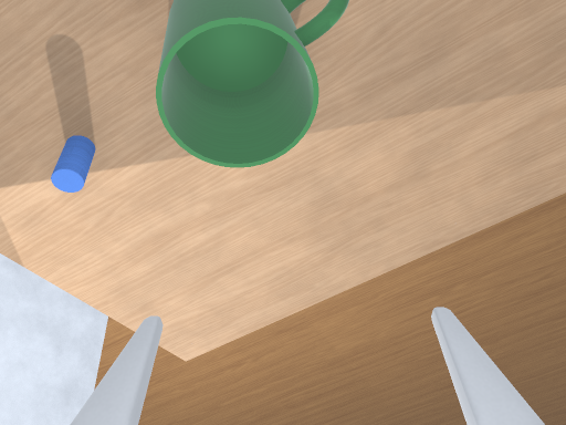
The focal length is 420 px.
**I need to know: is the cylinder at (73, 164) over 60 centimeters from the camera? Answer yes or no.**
no

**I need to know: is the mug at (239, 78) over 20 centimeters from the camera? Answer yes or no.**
yes

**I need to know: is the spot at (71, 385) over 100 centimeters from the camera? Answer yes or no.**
no

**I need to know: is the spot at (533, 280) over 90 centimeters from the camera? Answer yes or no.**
yes

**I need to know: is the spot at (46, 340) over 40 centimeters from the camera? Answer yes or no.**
yes

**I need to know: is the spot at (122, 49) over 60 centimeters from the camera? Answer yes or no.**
no

